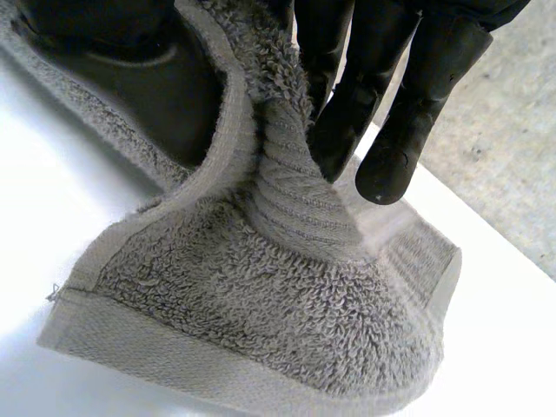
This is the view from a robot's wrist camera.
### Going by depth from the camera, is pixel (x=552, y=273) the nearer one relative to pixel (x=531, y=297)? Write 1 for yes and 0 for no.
0

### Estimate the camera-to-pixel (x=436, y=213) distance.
0.467 metres

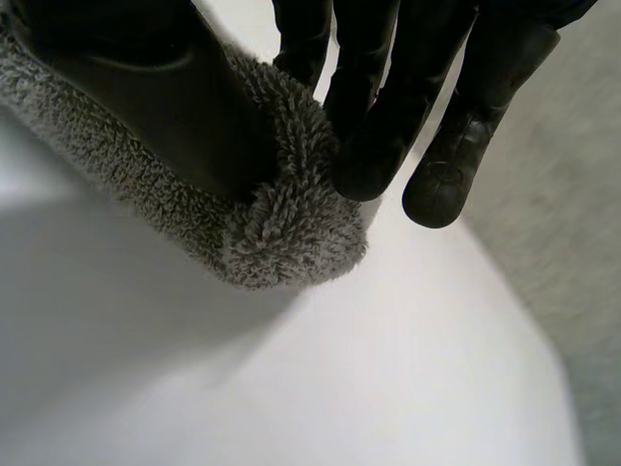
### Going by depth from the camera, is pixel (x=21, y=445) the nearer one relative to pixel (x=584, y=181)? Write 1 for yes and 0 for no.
1

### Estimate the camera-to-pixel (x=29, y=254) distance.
0.131 metres

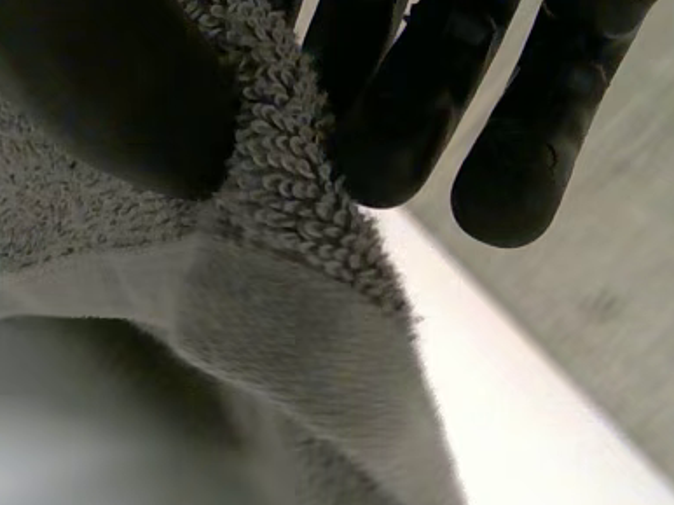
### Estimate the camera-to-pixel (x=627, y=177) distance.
0.602 metres

